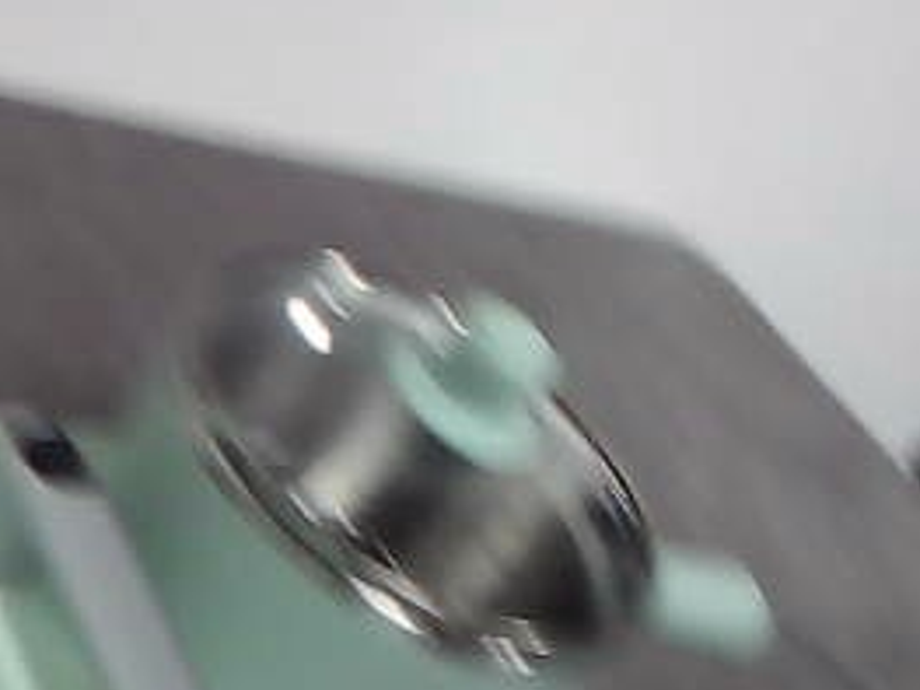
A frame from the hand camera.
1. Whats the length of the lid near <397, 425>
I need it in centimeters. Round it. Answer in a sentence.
At full length, the lid near <397, 425> measures close to 15 cm.
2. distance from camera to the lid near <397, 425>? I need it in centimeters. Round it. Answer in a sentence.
Measured from the camera, the lid near <397, 425> is 44 cm away.
